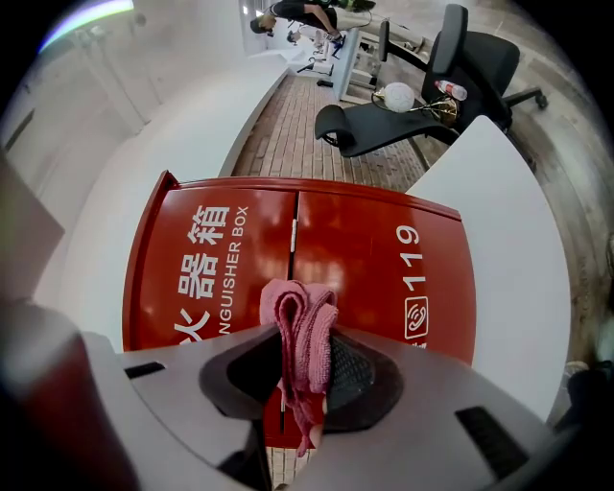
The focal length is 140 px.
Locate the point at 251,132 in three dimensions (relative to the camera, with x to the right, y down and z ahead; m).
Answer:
(-0.379, -0.861, 0.845)

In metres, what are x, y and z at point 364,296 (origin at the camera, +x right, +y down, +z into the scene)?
(0.061, 0.046, 0.138)

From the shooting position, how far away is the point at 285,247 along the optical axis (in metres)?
0.15

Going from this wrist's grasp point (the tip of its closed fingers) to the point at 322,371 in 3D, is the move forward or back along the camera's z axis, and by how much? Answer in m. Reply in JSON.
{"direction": "back", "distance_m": 0.027}

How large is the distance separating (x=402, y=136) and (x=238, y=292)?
2.434 feet

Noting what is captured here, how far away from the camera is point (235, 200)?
0.16m

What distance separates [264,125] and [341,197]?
47.45 inches

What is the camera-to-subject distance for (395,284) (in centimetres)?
14.2

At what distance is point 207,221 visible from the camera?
0.479 ft

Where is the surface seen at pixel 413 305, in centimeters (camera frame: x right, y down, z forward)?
(12.2, 6.1, 13.5)

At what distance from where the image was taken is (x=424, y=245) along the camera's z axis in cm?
15.7

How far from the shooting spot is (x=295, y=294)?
0.309 ft

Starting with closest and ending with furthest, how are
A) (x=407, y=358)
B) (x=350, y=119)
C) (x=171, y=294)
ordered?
(x=407, y=358) → (x=171, y=294) → (x=350, y=119)

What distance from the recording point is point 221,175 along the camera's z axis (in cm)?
57.6

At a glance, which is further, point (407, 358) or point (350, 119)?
point (350, 119)

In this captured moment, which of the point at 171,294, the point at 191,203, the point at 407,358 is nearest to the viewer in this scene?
the point at 407,358

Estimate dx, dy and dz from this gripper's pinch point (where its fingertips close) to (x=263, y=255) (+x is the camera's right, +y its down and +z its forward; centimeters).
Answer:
(-3.4, -4.9, 3.6)

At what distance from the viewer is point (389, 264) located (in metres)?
0.15

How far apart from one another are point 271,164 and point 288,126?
0.47 metres

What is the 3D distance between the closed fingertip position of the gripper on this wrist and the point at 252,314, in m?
0.05

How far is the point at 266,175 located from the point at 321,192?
2.308 ft

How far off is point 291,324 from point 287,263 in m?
0.06

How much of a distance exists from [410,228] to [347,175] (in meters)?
0.74

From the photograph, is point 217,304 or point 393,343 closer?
point 393,343

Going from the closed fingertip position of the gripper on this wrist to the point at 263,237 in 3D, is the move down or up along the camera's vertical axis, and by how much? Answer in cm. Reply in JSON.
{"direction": "up", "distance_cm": 6.8}

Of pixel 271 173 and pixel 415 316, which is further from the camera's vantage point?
pixel 271 173

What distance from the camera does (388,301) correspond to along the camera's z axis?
13.7 cm
